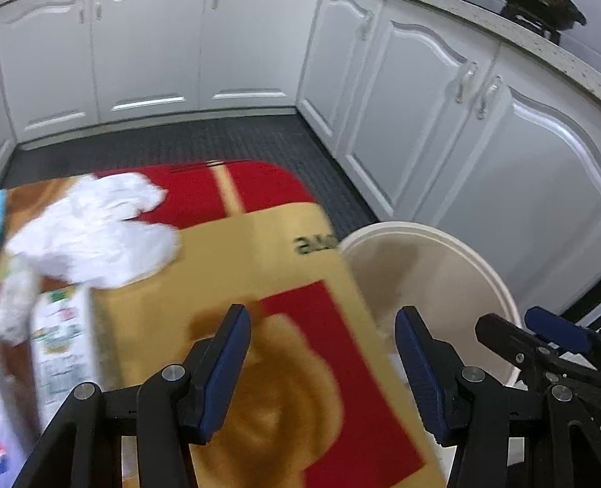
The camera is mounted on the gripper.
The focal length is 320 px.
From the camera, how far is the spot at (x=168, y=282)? That's 0.219 m.
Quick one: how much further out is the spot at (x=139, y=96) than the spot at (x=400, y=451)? Approximately 0.954 m.
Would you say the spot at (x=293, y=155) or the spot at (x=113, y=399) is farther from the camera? The more distant is the spot at (x=293, y=155).
